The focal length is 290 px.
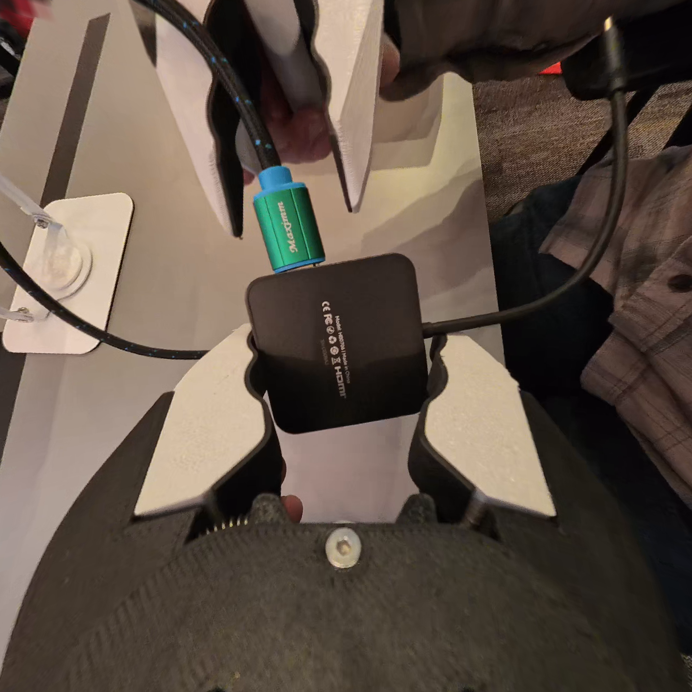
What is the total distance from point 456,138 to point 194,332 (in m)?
0.362

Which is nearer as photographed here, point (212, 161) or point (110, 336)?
point (212, 161)

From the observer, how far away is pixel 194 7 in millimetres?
101

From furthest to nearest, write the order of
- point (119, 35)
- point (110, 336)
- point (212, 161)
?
point (119, 35) → point (110, 336) → point (212, 161)

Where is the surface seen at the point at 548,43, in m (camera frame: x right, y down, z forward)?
(0.137, -0.206, 0.197)

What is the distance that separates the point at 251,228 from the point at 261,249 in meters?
0.033

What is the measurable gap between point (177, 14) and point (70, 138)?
570 millimetres

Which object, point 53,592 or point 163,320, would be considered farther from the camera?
point 163,320

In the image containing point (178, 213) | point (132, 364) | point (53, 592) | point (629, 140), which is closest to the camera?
point (53, 592)

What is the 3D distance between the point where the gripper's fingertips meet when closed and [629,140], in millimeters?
1417

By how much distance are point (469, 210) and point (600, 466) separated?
26.1cm

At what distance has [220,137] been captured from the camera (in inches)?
3.96

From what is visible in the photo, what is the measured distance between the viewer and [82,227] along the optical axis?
404 mm

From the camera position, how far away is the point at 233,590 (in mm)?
44

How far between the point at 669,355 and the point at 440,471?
0.771 feet

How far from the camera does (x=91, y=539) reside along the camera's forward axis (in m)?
0.054

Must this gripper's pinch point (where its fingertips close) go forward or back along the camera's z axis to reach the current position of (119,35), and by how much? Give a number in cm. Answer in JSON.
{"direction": "forward", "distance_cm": 34.5}

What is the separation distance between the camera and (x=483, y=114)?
1.101 m

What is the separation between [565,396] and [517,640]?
33.0cm

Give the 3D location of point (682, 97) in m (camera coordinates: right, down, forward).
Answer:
(1.109, -0.820, 0.957)

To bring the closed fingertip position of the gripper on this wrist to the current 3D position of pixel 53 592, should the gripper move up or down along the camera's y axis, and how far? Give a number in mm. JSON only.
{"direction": "down", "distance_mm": 51}

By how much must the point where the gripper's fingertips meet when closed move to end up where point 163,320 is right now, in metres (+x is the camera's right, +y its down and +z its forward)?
(-0.219, -0.020, 0.204)

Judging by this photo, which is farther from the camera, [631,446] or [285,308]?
[631,446]

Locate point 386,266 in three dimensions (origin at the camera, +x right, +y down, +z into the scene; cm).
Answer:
(1.4, -2.8, 10.2)

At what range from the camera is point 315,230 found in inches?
4.09

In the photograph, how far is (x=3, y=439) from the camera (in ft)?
1.180

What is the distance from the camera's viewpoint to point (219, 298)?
1.105ft
